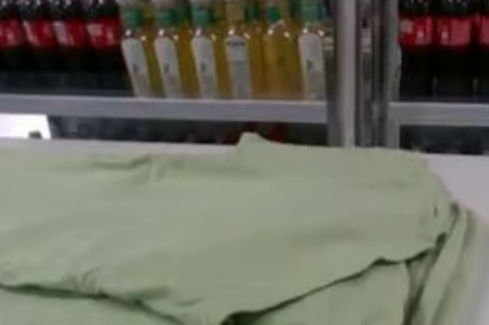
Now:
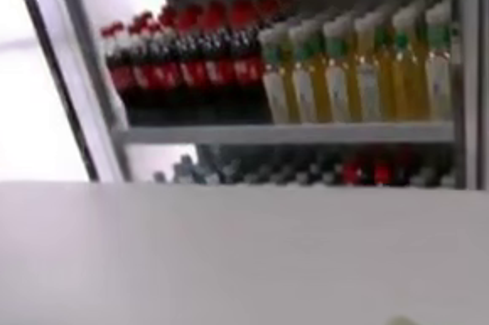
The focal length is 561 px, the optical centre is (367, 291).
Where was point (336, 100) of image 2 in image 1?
[203, 73]
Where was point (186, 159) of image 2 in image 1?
[35, 135]
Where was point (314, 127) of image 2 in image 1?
[180, 101]
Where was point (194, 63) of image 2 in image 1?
[39, 21]
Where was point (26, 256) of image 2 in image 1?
out of view
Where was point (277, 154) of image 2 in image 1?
[140, 132]
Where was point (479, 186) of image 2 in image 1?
hidden
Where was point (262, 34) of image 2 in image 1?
out of view
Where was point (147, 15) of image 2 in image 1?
out of view
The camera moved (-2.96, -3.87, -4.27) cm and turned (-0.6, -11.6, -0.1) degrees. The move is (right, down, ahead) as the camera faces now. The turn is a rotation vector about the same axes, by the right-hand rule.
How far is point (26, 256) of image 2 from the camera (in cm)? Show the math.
Same point in image 1: out of view, so can't triangulate
Depth ≈ 60.5 cm
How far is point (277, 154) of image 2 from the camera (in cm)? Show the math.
Same point in image 1: (140, 132)
Lens distortion: small
Corrected for the turn = (140, 132) rotated by (0.6, 11.6, 0.1) degrees = (264, 135)
Disparity in y = 135 − 154 = -19 px
Pixels from centre = 135 − 291 = -156 px
Depth = (focal length × move down − pixels from centre × move ahead) ÷ disparity = (561 × (-3.87) − (-156) × (-4.27)) ÷ (-19) = (-2171.07 − 666.12) ÷ (-19) = -2837.19 ÷ (-19) = 149.3 cm
